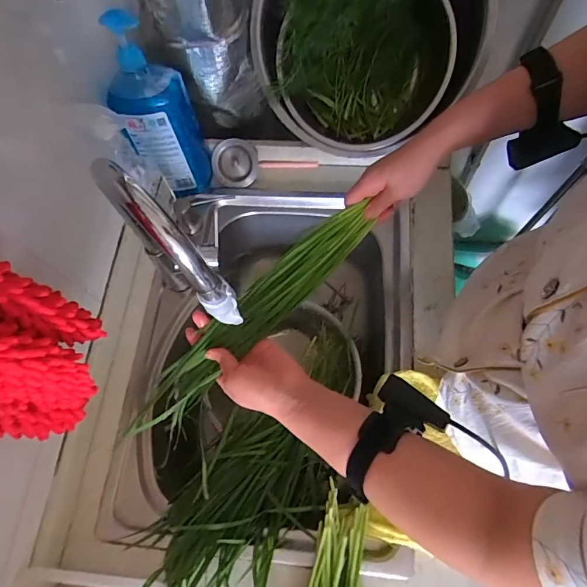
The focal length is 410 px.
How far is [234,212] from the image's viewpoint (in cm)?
75.6

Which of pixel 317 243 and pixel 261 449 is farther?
pixel 261 449

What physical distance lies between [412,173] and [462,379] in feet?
0.784

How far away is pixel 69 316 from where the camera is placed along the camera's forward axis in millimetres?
377

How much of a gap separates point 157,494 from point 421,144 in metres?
0.579

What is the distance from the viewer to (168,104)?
0.593 m

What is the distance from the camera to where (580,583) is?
23.2 cm

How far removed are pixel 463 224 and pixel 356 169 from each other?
43.1 centimetres

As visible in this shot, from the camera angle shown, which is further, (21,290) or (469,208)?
(469,208)

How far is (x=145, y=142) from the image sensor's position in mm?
641

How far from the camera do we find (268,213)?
0.758m

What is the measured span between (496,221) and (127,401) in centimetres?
127.4

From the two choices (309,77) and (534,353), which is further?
(309,77)

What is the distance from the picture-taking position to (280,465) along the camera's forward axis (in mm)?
623

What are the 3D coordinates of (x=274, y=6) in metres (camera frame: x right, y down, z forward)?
(-0.031, -0.461, 0.665)

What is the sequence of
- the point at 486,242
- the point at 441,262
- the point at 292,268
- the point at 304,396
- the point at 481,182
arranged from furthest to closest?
the point at 486,242 → the point at 481,182 → the point at 441,262 → the point at 292,268 → the point at 304,396

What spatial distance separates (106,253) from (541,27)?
0.863 m

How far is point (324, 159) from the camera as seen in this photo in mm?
763

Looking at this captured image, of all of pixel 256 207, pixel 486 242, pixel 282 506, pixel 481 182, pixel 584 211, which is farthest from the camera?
pixel 486 242

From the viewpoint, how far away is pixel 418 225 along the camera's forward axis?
695 millimetres

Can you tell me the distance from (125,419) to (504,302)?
21.34 inches

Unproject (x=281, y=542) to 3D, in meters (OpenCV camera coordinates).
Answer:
(-0.016, 0.330, 0.547)

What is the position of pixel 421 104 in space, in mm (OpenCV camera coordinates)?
(222, -329, 720)
